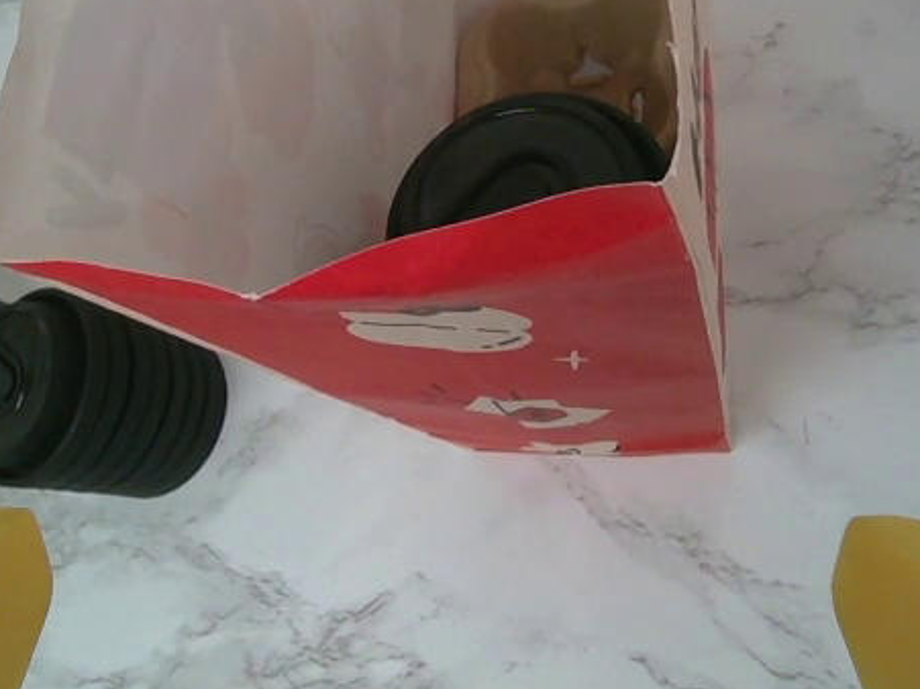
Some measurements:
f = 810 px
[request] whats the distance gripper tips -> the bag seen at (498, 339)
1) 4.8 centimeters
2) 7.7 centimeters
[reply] 2) 7.7 centimeters
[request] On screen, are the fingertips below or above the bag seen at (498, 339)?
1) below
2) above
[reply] 1) below
